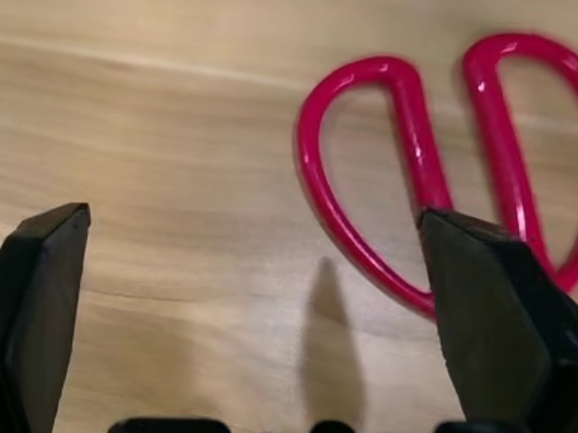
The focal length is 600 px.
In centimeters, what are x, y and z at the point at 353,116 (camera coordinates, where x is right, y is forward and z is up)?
(2.0, 19.4, 3.2)

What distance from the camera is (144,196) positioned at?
0.181 metres

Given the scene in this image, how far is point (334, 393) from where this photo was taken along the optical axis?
0.567 ft

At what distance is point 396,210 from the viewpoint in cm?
18.8

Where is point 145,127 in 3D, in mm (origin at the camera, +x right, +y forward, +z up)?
(-46, 187, 29)

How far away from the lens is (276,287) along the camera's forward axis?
178 millimetres

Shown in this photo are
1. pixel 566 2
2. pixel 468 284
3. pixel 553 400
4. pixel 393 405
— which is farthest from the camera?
pixel 566 2

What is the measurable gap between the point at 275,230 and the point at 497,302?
9.3 centimetres

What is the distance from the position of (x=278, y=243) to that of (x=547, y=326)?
0.103m

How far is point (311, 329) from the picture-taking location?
0.579ft

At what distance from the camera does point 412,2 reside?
0.206 meters

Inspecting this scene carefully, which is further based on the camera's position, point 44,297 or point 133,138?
point 133,138

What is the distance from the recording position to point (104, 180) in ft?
0.595

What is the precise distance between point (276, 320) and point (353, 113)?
7.0cm

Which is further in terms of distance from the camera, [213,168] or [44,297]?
[213,168]

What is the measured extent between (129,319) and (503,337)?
0.111 meters

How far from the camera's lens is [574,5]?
21.0 cm

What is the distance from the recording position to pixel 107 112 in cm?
18.7

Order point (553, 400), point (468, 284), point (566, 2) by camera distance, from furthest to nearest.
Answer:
point (566, 2) → point (468, 284) → point (553, 400)

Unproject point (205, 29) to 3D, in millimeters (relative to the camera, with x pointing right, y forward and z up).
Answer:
(-28, 197, 63)

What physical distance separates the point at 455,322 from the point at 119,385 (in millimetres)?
100

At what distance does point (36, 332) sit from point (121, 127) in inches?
4.31

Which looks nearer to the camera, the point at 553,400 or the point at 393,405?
the point at 553,400
